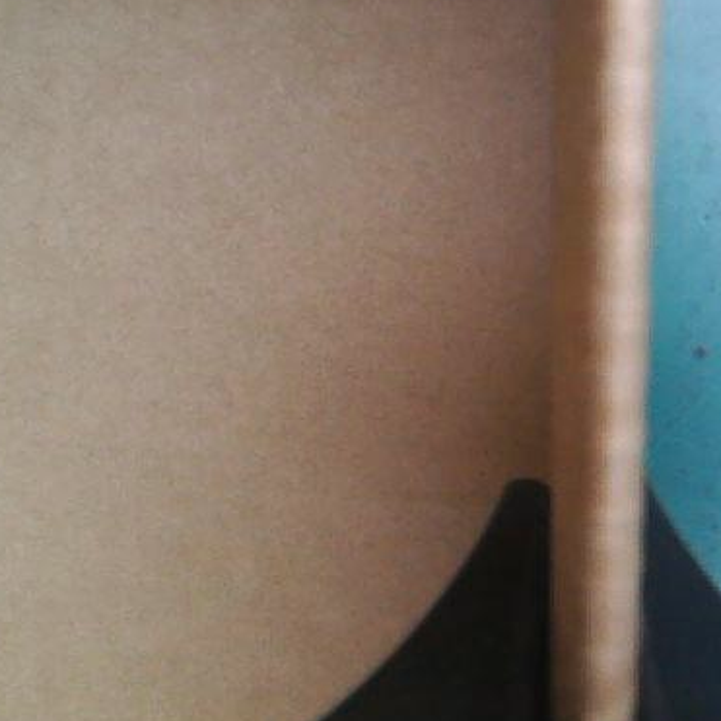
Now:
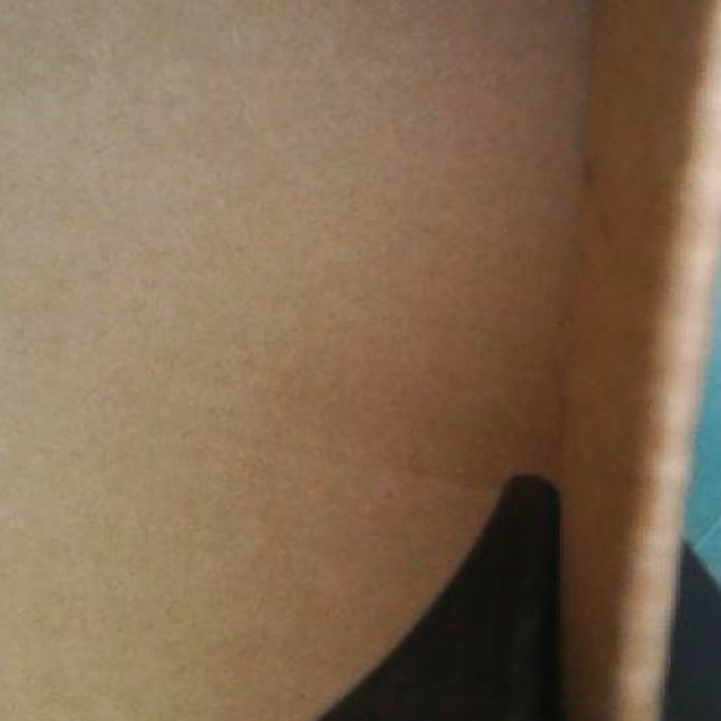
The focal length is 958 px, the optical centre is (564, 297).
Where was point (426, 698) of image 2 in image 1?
on the gripper
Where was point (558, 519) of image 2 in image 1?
on the gripper
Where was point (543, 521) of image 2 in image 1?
on the gripper
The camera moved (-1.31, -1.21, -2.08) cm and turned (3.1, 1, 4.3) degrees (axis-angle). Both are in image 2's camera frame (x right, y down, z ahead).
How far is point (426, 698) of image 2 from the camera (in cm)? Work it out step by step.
In image 1: it moves with the camera, so can't triangulate
Estimated depth ≈ 7.3 cm
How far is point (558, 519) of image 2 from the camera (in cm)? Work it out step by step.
In image 1: it moves with the camera, so can't triangulate
Estimated depth ≈ 10.8 cm
